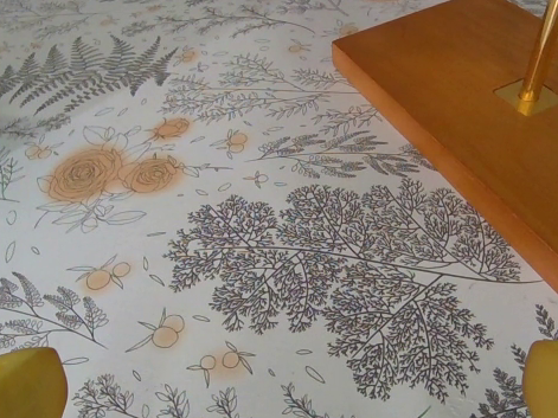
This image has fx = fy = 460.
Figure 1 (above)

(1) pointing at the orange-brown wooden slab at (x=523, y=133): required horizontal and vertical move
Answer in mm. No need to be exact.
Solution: 113 mm right; 3 mm up.
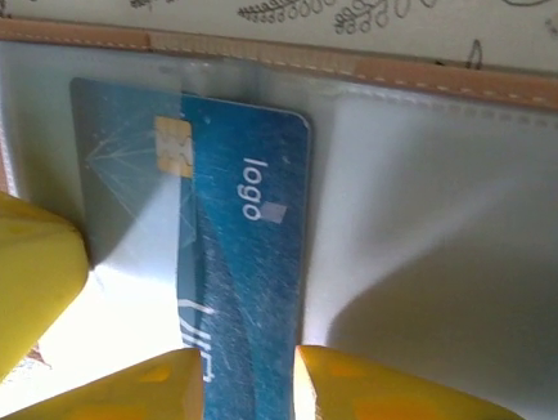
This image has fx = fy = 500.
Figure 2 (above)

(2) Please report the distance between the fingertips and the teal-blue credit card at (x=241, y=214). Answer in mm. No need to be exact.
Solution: About 29 mm.
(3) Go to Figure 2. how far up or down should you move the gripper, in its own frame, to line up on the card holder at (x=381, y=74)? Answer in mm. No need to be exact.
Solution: 53 mm up.
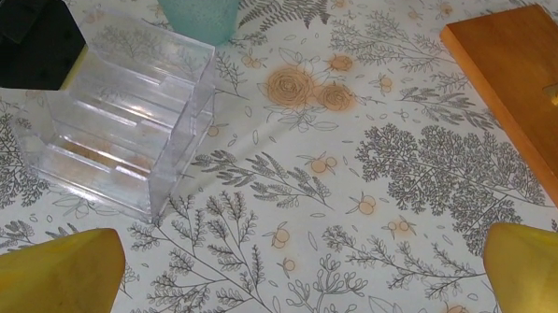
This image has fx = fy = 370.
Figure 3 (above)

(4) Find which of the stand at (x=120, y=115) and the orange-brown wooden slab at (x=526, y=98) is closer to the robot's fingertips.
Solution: The stand.
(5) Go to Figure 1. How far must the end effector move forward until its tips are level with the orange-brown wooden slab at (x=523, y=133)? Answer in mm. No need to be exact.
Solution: About 142 mm.
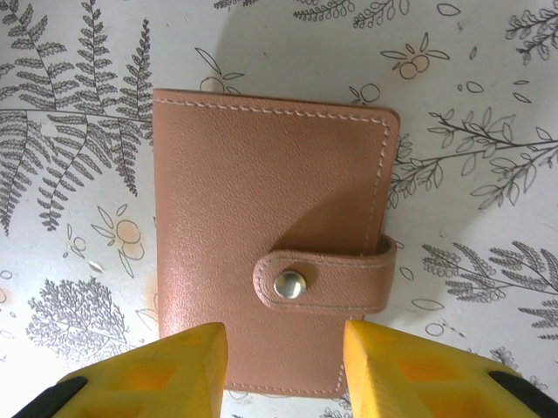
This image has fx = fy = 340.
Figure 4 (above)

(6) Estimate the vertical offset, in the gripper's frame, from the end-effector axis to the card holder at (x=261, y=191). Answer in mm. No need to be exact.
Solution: 34 mm up.
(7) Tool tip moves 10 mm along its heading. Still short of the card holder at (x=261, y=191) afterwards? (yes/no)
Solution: Yes.
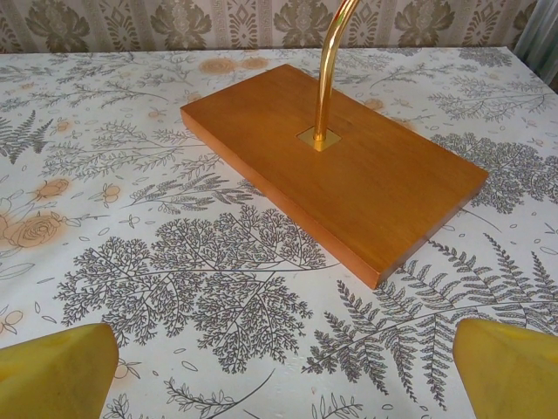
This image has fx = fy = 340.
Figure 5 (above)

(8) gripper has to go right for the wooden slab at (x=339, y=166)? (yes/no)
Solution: Yes.
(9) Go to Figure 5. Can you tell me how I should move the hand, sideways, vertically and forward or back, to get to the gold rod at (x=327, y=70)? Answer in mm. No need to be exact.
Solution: 29 mm right; 60 mm up; 163 mm forward.
